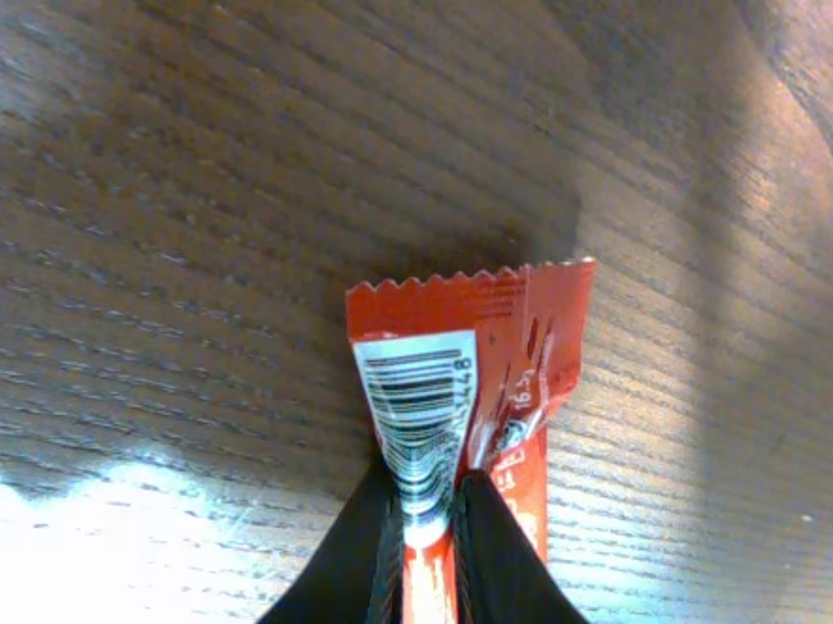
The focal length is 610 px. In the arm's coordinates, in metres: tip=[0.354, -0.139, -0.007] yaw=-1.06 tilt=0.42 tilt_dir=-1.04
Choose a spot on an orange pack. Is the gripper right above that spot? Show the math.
Orange pack: pixel (468, 340)
Going straight down, the gripper lands at: (426, 501)
Offset right in the picture ≈ 0.004 m
Offset up in the picture ≈ 0.031 m
Picture right, in the arm's axes = (cos(yaw), sin(yaw)) = (cos(-1.06), sin(-1.06)) = (0.489, -0.872)
Picture up, in the arm's axes = (-sin(yaw), cos(yaw)) = (0.872, 0.489)
Move = offset right × picture right + offset up × picture up = 0.004 × (0.489, -0.872) + 0.031 × (0.872, 0.489) = (0.029, 0.012) m
Goal = tip + move = (0.354, -0.139) + (0.029, 0.012) = (0.383, -0.127) m
Length of the move = √(0.029² + 0.012²) = 0.031 m
Lined up (within 0.02 m)? 0.031 ≥ 0.02, so no
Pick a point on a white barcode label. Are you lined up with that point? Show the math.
White barcode label: pixel (417, 368)
Going straight down, the gripper lands at: (426, 501)
Offset right in the picture ≈ -0.003 m
Offset up in the picture ≈ 0.028 m
Picture right, in the arm's axes = (cos(yaw), sin(yaw)) = (cos(-1.06), sin(-1.06)) = (0.489, -0.872)
Picture up, in the arm's axes = (-sin(yaw), cos(yaw)) = (0.872, 0.489)
Move = offset right × picture right + offset up × picture up = -0.003 × (0.489, -0.872) + 0.028 × (0.872, 0.489) = (0.023, 0.016) m
Goal = tip + move = (0.354, -0.139) + (0.023, 0.016) = (0.377, -0.123) m
Length of the move = √(0.023² + 0.016²) = 0.028 m
Lined up (within 0.02 m)? 0.028 ≥ 0.02, so no
